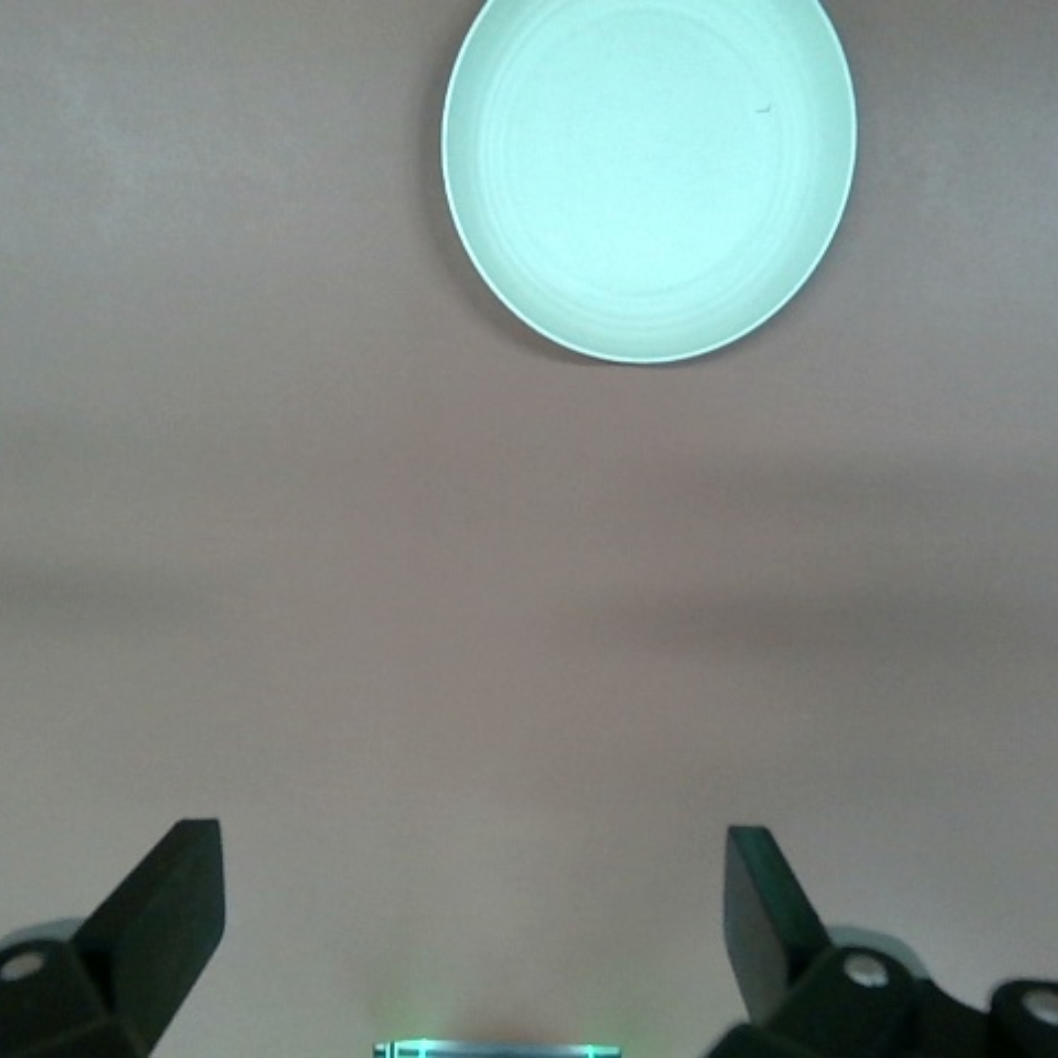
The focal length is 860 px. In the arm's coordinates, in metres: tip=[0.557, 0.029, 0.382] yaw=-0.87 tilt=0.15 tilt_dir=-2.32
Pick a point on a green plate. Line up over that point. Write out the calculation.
Green plate: pixel (649, 155)
Where the gripper would land: (503, 466)
Offset right in the image ≈ 0.085 m
Offset up in the image ≈ 0.180 m
Image right, in the arm's axes = (cos(yaw), sin(yaw)) = (cos(-0.87), sin(-0.87)) = (0.645, -0.764)
Image up, in the arm's axes = (-sin(yaw), cos(yaw)) = (0.764, 0.645)
Move = offset right × image right + offset up × image up = 0.085 × (0.645, -0.764) + 0.180 × (0.764, 0.645) = (0.192, 0.051) m
Target = tip + move = (0.557, 0.029) + (0.192, 0.051) = (0.749, 0.080) m
Distance to move = √(0.192² + 0.051²) = 0.199 m
Lined up before the move (within 0.02 m)? 0.199 ≥ 0.02, so no
